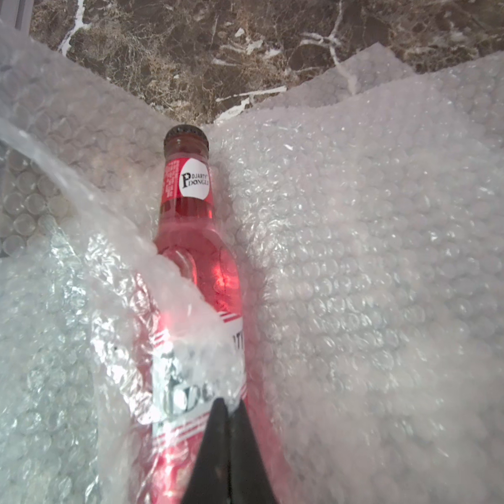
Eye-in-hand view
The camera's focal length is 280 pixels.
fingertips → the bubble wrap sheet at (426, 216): 16 cm
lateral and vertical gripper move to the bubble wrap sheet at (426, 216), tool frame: right: 12 cm and up: 3 cm
